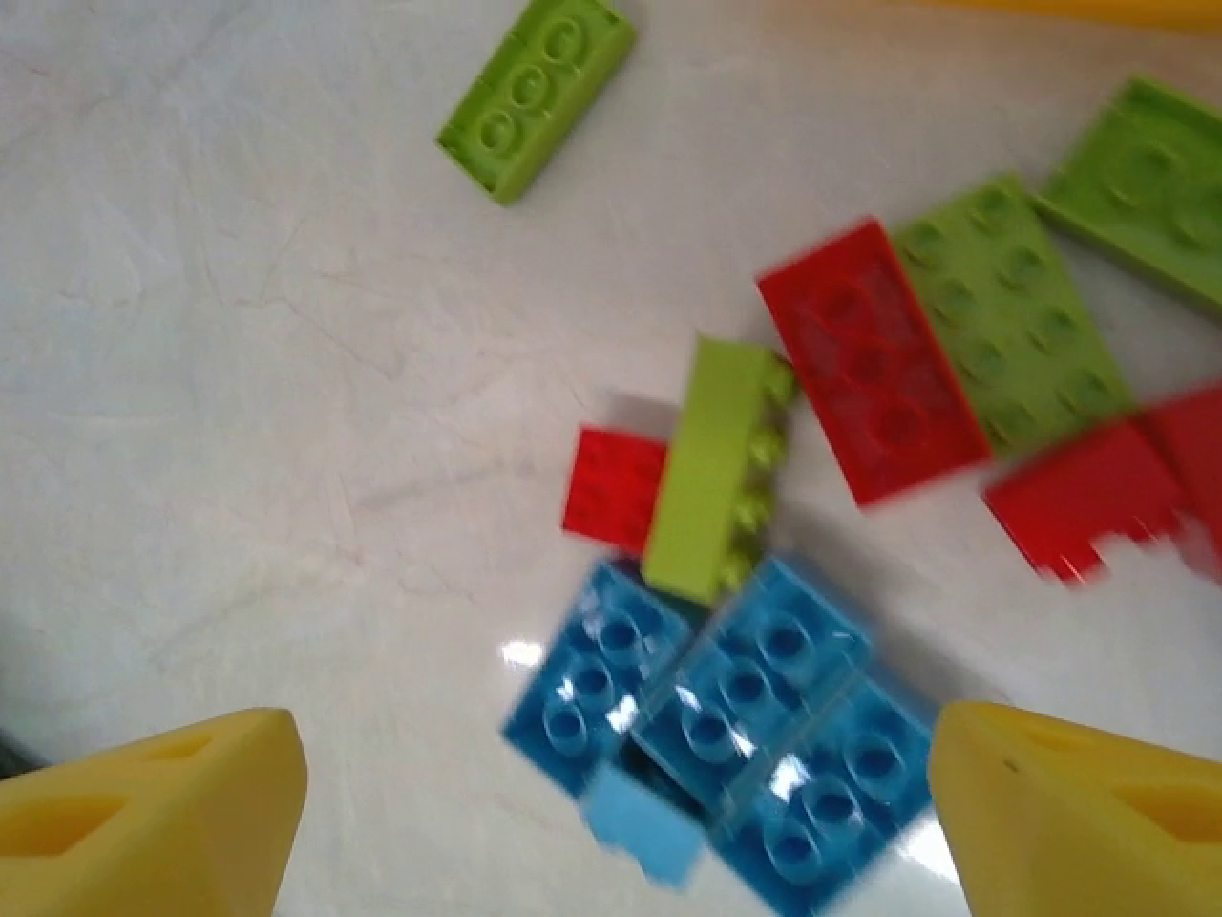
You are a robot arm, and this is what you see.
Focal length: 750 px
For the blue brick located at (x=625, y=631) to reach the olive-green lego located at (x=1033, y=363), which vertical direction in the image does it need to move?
Up
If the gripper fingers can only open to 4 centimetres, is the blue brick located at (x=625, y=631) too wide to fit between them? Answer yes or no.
No
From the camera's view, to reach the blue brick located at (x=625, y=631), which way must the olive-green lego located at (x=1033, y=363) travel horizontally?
Left
